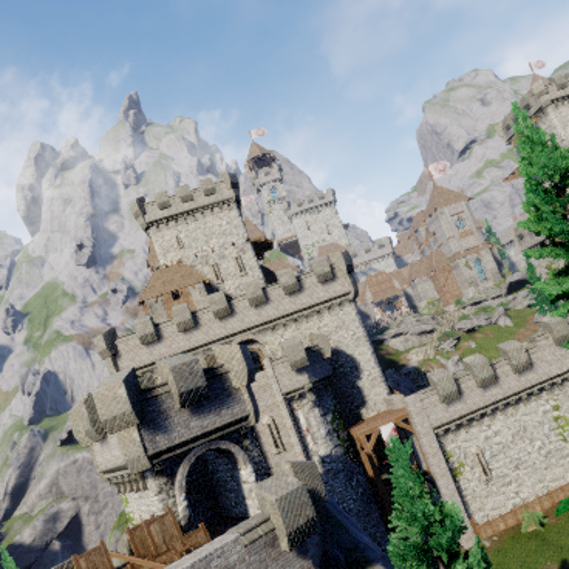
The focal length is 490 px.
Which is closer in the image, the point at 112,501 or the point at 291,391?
the point at 291,391

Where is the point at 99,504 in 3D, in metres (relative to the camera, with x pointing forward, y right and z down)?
(74.42, -26.82, 32.67)

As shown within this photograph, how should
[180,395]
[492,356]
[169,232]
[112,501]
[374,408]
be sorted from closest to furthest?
1. [180,395]
2. [374,408]
3. [169,232]
4. [492,356]
5. [112,501]

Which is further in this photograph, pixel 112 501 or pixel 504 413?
pixel 112 501

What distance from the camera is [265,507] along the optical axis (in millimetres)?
17129

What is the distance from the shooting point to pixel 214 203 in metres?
55.8

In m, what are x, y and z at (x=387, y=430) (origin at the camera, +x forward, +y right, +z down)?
(34.28, 7.42, 10.48)

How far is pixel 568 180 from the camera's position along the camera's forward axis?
17.5 m

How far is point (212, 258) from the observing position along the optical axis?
180 feet

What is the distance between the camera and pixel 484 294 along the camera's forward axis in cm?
7642

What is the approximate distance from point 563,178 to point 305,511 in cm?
1521

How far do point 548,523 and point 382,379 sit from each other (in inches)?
617

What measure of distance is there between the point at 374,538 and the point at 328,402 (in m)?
10.4

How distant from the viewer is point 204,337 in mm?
40498

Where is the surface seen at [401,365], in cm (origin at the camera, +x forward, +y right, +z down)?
(6850, 1676, 1168)

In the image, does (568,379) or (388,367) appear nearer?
(568,379)

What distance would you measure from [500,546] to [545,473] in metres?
6.73

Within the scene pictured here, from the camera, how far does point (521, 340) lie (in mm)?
64456

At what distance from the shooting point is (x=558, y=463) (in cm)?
3391

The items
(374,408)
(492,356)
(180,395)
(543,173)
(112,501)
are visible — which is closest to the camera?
(543,173)

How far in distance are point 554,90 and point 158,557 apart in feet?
222

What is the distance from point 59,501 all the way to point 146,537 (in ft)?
217

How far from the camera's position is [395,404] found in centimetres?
3780
